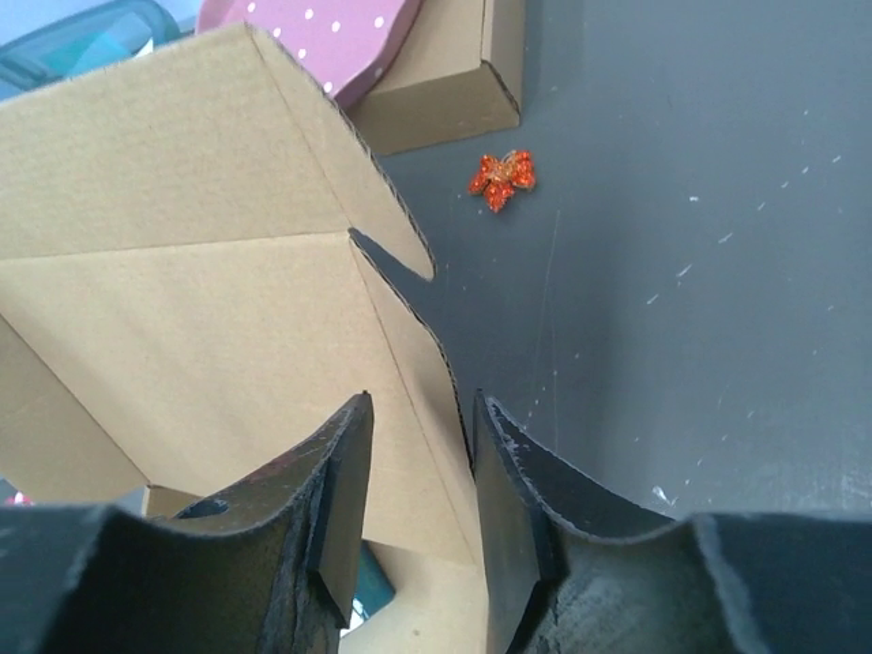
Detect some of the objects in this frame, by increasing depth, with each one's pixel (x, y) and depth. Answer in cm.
1. small cardboard box: [458, 72]; 31.3 cm
2. pink polka dot object: [346, 45]; 34.3 cm
3. orange glitter flower: [497, 180]; 34.7 cm
4. teal object: [112, 32]; 49.5 cm

